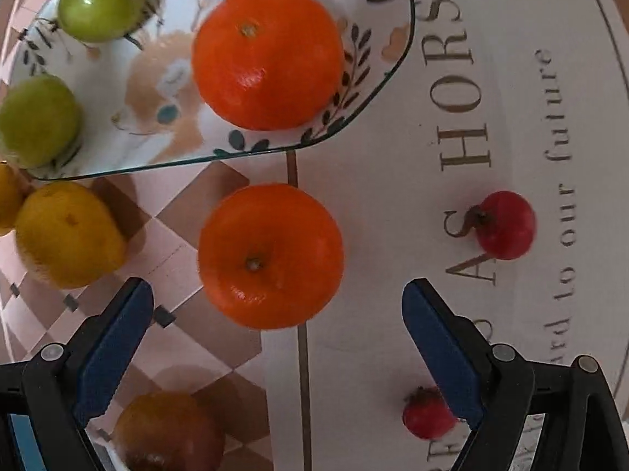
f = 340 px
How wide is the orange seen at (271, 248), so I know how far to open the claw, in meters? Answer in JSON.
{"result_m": 0.058}
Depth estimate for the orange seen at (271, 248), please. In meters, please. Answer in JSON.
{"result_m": 0.123}
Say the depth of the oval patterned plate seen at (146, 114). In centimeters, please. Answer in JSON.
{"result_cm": 18.2}
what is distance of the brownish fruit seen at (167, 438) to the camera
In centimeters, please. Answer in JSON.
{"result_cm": 13.3}
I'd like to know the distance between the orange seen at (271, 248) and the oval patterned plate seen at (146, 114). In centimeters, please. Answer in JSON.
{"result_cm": 11.4}
